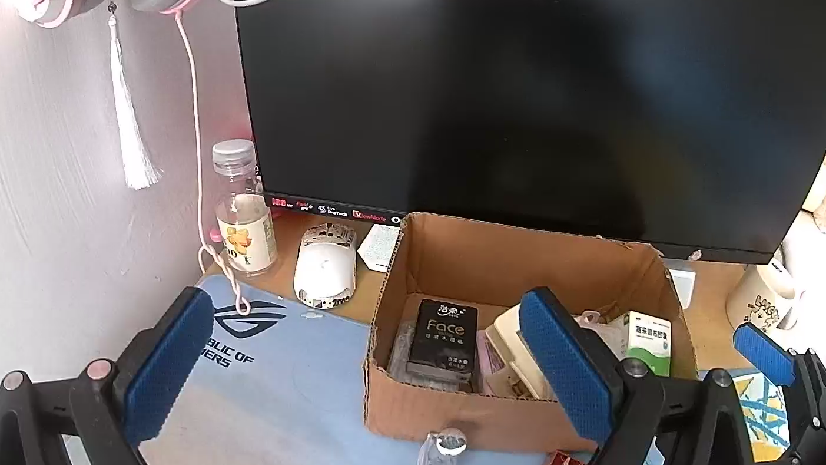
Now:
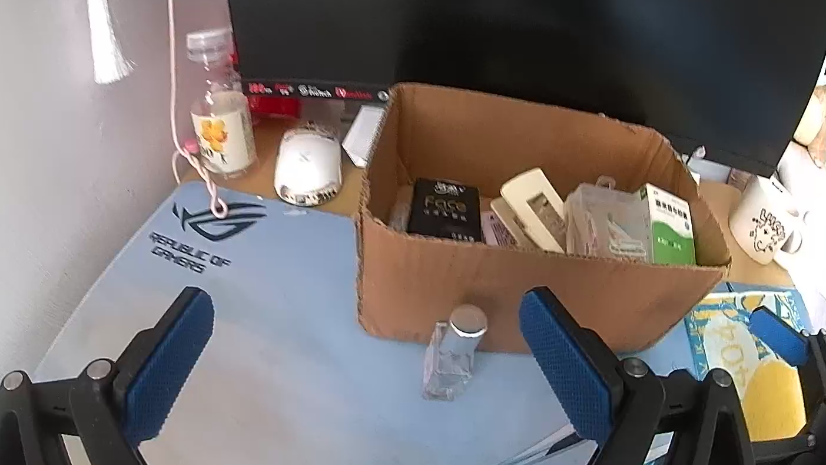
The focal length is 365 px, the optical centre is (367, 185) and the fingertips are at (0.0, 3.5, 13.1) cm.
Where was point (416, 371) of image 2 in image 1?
out of view
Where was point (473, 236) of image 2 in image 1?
[467, 359]
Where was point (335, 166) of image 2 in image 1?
[350, 273]
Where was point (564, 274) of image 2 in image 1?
[534, 412]
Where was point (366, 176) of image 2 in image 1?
[377, 309]
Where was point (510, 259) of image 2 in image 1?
[489, 401]
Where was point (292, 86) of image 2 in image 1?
[312, 205]
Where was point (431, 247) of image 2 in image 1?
[423, 393]
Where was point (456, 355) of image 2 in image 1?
[442, 460]
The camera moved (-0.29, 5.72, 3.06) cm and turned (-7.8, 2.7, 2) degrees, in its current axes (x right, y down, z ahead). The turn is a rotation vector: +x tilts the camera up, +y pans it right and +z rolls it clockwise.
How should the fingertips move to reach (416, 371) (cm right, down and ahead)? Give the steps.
Match in image 1: out of view, so can't triangulate
Depth ≈ 20.5 cm
Right of the camera ≈ 3.1 cm
Down from the camera ≈ 11.6 cm
Offset = (right, down, depth) - fingertips = (3.1, 11.6, 20.5) - (0.0, 3.5, 13.1) = (3.1, 8.1, 7.4) cm
Is that point where the fingertips would close? no
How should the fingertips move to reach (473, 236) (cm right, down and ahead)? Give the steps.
Match in image 1: (467, 359)
Lens distortion: too large to triangulate
Depth ≈ 22.3 cm
Right of the camera ≈ 6.7 cm
Down from the camera ≈ 3.2 cm
Offset = (right, down, depth) - fingertips = (6.7, 3.2, 22.3) - (0.0, 3.5, 13.1) = (6.7, -0.3, 9.2) cm
Is that point where the fingertips would close? no
